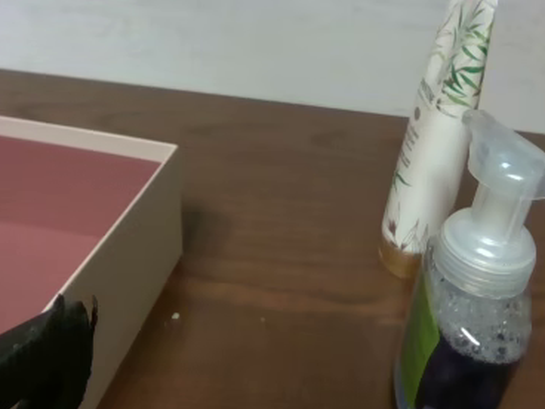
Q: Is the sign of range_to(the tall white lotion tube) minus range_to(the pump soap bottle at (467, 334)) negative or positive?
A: positive
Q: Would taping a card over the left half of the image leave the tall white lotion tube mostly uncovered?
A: yes
